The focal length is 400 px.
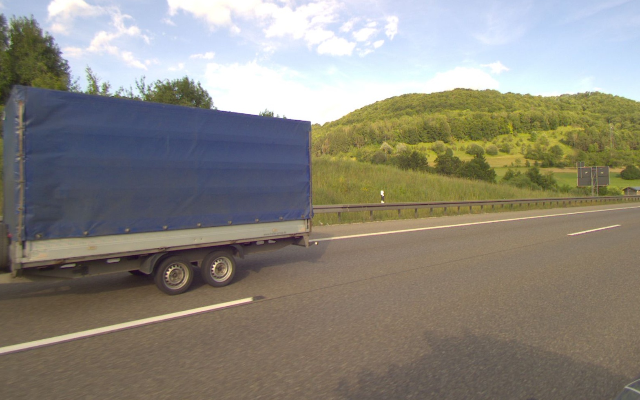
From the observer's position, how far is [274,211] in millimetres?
6483

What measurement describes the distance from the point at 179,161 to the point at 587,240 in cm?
1093

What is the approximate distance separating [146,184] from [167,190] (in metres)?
0.28

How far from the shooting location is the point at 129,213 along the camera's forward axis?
198 inches

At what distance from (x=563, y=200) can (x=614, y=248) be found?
28467mm

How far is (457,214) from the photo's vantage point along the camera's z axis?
2066 centimetres

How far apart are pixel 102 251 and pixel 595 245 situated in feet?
35.8

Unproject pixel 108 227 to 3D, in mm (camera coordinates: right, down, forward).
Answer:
(-2558, 321, 4854)

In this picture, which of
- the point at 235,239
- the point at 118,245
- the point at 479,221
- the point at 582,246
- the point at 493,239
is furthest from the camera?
the point at 479,221

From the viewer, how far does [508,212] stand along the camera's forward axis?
874 inches

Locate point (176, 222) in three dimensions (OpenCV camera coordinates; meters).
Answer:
(-1.93, 0.29, 5.43)

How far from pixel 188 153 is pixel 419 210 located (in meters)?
16.5

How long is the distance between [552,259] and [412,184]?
19.7m

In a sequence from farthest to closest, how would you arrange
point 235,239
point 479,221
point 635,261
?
point 479,221, point 635,261, point 235,239

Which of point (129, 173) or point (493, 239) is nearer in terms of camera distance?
point (129, 173)

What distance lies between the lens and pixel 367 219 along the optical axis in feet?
56.9

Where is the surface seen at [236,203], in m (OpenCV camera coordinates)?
(-1.25, 0.05, 6.04)

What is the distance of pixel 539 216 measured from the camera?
19.8 meters

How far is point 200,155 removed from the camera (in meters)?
5.62

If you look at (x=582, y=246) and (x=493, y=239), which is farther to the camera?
(x=493, y=239)

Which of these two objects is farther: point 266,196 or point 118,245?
point 266,196

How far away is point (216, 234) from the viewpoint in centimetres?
584

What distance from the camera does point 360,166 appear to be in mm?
28572
